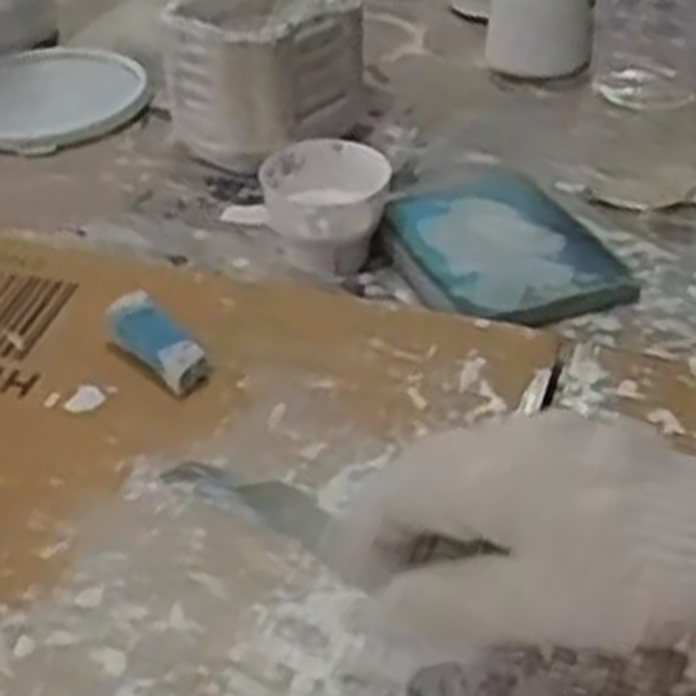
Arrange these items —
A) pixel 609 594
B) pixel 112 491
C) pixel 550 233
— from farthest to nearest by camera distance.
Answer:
pixel 550 233, pixel 112 491, pixel 609 594

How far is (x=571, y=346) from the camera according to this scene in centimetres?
60.8

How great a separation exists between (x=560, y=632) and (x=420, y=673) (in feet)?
0.26

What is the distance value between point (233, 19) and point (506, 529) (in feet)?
1.52

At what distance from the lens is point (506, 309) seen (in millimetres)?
619

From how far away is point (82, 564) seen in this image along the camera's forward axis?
500 millimetres

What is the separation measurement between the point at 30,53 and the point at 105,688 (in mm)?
528

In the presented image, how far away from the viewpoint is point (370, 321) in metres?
0.61

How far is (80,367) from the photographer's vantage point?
1.938 feet

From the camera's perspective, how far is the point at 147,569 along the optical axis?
1.640 ft

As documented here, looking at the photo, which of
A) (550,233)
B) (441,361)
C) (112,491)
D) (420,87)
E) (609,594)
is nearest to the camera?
(609,594)

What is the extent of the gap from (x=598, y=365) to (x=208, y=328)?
177 millimetres

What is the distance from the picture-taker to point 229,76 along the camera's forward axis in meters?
0.71

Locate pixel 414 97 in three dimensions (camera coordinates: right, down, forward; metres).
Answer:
(0.042, -0.159, 0.840)

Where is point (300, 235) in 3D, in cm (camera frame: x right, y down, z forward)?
(-2.3, -5.4, 64.6)

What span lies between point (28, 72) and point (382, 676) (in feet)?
1.76

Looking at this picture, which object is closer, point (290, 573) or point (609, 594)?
point (609, 594)

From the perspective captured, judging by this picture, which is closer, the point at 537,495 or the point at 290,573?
the point at 537,495

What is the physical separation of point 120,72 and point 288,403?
361mm

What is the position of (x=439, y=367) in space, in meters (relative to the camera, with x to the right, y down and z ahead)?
(0.040, 0.009, 0.582)

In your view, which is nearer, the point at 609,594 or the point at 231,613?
the point at 609,594

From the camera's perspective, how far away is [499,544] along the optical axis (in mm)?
396

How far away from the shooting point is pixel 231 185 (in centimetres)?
73.9
